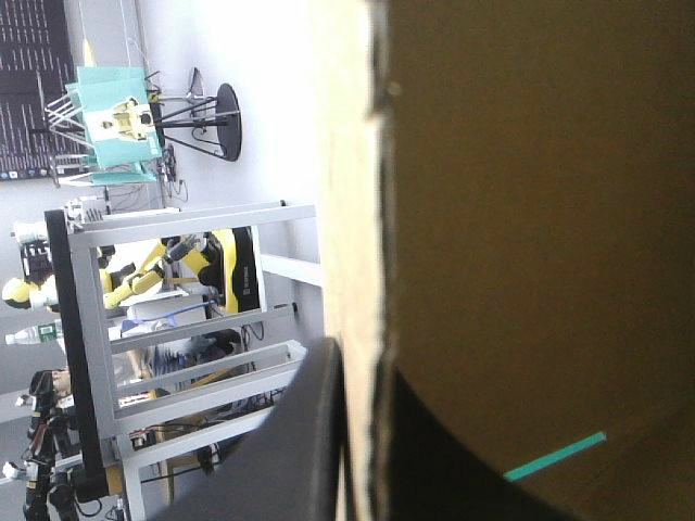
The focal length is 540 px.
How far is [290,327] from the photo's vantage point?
2837 millimetres

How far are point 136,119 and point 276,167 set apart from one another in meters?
0.902

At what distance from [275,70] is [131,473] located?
1.779m

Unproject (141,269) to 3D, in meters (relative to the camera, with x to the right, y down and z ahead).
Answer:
(-1.245, 0.228, 3.327)

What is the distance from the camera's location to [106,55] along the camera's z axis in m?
4.414

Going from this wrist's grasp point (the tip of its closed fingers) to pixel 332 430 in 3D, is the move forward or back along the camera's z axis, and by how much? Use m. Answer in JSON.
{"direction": "back", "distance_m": 0.036}

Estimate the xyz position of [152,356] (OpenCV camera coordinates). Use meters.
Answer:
(-1.166, 0.756, 3.296)

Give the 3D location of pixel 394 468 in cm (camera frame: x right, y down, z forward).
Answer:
(0.7, 3.0, 6.9)

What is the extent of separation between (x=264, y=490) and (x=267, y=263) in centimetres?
279.2

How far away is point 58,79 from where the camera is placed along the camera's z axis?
423.4 centimetres

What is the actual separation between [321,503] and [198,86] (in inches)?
147.29

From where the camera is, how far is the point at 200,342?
3.411 m

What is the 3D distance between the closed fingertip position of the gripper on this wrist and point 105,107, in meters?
3.130

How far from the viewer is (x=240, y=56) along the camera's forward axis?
2884mm

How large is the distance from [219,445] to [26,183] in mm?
3096

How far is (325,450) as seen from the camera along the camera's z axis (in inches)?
2.92

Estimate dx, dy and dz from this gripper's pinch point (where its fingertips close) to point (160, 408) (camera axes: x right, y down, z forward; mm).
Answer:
(-589, 533, 1614)

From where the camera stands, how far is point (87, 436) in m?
1.571

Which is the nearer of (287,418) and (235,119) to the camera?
(287,418)

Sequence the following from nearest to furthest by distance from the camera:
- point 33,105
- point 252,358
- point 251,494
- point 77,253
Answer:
point 251,494 → point 77,253 → point 252,358 → point 33,105

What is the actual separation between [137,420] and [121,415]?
0.058 metres

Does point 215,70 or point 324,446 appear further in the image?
point 215,70

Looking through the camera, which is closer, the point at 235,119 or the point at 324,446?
the point at 324,446

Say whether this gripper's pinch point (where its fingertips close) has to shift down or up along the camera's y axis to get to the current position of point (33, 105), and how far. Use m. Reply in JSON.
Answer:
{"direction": "up", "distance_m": 1.003}

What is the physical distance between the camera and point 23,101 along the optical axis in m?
4.103

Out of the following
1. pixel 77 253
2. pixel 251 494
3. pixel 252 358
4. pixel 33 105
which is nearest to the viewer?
pixel 251 494

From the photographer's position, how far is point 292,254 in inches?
105.75
